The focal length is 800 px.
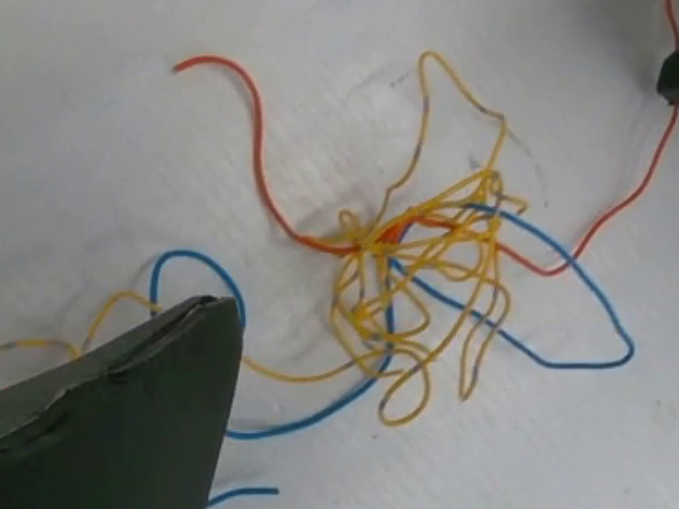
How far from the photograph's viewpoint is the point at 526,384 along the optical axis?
0.263 metres

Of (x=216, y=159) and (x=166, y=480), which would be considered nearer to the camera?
(x=166, y=480)

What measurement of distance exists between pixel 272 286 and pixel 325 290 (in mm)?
16

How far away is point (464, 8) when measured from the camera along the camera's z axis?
0.823 feet

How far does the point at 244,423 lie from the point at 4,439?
0.518ft

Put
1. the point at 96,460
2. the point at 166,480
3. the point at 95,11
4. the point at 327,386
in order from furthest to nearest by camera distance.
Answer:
the point at 327,386, the point at 95,11, the point at 166,480, the point at 96,460

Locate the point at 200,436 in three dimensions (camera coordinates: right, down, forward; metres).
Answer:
(-0.022, 0.029, 0.135)

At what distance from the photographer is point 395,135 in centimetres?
24.8

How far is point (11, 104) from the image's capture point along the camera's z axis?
22.3 centimetres

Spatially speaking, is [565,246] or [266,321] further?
[565,246]

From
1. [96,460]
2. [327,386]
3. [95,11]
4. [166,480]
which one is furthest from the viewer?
[327,386]

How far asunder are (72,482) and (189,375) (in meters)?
0.036

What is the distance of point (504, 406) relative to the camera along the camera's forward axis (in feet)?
0.857

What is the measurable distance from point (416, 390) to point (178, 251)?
8.4cm

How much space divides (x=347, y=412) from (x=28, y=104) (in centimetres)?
12.4

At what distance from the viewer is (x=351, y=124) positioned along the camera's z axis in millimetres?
245

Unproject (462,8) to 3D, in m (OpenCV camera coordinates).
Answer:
(0.039, -0.079, 0.251)

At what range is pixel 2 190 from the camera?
0.224 metres

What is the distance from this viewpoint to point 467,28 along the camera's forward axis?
0.825 feet

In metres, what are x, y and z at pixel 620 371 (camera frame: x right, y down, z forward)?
(0.098, 0.041, 0.272)

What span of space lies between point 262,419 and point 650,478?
0.140 metres

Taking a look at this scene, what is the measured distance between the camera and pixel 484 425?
0.853ft

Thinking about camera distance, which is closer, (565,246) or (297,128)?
(297,128)
